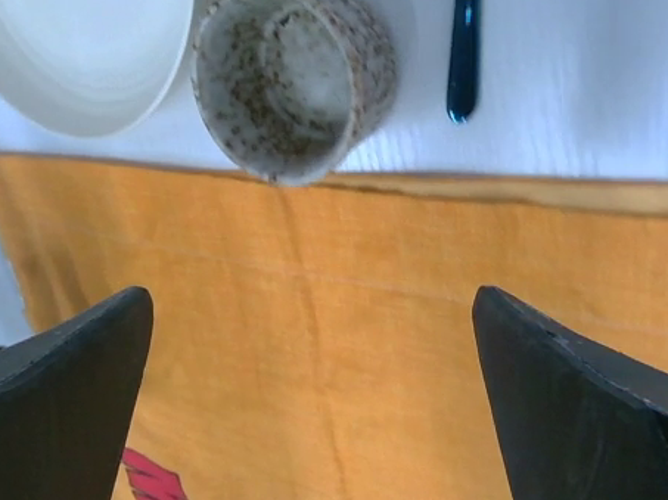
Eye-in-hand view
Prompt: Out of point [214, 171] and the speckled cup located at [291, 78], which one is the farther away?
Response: point [214, 171]

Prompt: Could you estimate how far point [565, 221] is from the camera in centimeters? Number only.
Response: 20.7

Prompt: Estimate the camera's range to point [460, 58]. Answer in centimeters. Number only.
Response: 20.3

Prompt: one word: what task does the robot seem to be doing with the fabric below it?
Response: Folding

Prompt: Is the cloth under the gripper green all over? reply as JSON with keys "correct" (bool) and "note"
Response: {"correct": false, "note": "The cloth is mostly orange, not green."}

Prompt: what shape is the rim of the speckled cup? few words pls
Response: Round, roughly circular

